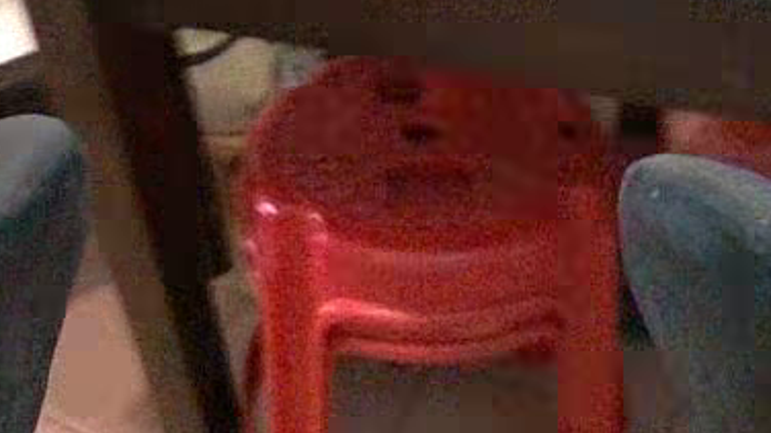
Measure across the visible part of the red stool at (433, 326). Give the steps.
Real size ≈ 28.8 cm
Edges: (258, 336), (616, 317)
Size in the image = √((616 - 258)² + (336 - 317)²) = 359 px
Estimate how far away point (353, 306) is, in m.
0.622
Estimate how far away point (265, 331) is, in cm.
70.1
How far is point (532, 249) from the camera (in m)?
0.606
